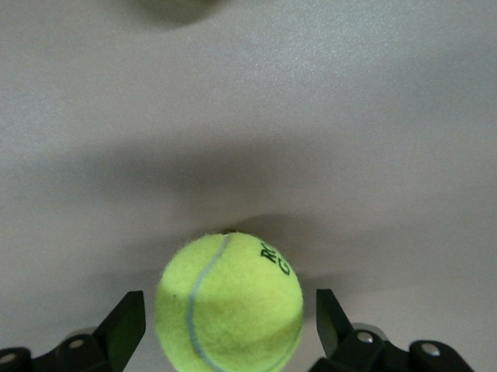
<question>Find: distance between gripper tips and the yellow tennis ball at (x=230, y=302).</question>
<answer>About 2.0 in.</answer>
